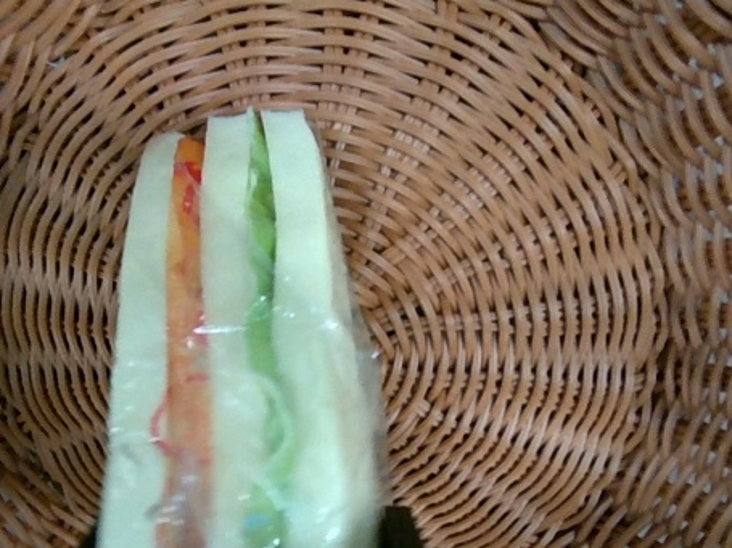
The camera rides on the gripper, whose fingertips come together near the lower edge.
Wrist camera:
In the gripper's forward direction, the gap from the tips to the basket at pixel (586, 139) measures 2.7 centimeters.
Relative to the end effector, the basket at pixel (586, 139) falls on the right.
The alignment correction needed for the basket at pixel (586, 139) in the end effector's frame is 8.1 centimeters to the right and 10.3 centimeters up.
